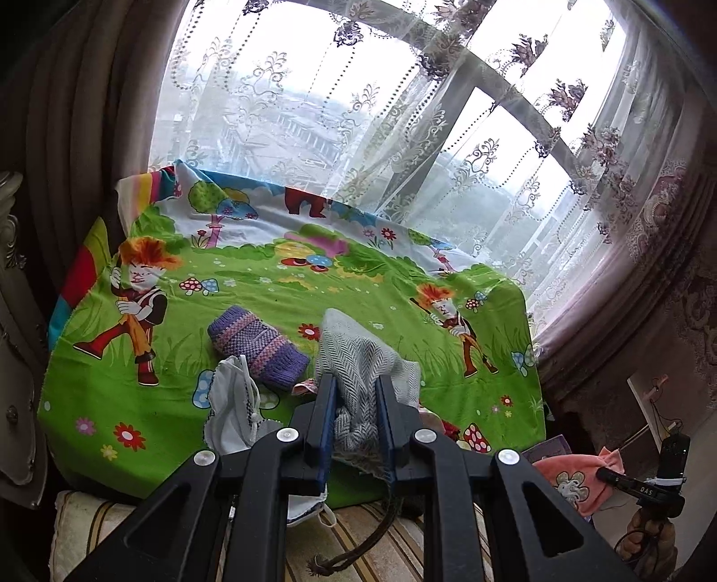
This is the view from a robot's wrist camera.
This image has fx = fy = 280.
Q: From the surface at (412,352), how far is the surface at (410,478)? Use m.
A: Just about 0.41 meters.
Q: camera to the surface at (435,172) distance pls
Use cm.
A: Depth: 66 centimeters.
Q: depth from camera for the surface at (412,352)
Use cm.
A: It's about 47 centimeters away.
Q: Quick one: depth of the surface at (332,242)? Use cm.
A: That's 62 centimeters.
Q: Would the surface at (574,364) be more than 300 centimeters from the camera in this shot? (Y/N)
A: N.
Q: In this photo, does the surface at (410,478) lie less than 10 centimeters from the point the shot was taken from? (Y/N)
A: Y.
